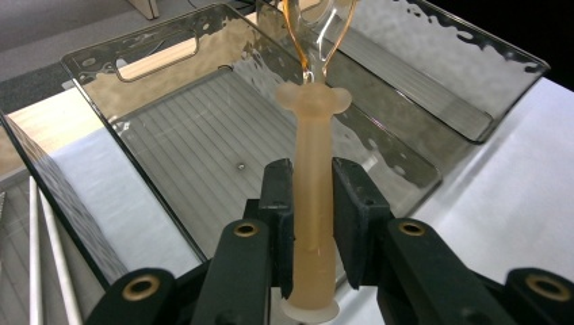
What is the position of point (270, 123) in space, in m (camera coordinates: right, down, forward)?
(-0.017, -0.040, 0.302)

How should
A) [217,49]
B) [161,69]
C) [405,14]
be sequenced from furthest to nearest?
[405,14], [217,49], [161,69]

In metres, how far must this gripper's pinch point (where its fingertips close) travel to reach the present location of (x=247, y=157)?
0.17

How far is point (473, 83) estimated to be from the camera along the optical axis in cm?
33.4

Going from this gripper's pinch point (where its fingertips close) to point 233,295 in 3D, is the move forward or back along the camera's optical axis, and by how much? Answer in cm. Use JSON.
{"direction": "back", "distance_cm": 6.3}

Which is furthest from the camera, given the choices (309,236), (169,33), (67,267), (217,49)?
(217,49)

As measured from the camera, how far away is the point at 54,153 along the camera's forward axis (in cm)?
26.3

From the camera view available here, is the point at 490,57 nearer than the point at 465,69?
Yes

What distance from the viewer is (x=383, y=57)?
38.7cm

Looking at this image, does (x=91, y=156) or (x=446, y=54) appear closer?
(x=91, y=156)

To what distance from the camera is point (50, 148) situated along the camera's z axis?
0.873ft

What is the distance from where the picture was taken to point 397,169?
22.3cm

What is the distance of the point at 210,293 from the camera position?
0.167ft

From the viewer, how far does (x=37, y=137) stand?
27.3 cm

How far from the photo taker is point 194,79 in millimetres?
329

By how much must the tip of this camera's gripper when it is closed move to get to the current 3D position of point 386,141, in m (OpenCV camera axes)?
(0.064, -0.023, 0.104)

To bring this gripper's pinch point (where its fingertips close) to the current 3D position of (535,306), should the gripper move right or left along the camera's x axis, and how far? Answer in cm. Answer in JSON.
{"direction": "right", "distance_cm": 3.3}

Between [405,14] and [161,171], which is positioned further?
[405,14]

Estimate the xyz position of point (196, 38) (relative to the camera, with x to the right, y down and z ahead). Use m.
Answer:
(-0.092, -0.127, 0.299)

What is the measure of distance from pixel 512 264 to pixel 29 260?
37.8cm

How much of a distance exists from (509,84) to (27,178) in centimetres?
46.9

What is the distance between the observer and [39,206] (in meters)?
0.23

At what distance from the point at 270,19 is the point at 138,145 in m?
0.20

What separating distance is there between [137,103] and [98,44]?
70 mm

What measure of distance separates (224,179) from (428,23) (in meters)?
0.29

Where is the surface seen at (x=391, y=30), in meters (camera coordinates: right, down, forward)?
(0.135, -0.170, 0.374)

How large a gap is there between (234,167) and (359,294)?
148 millimetres
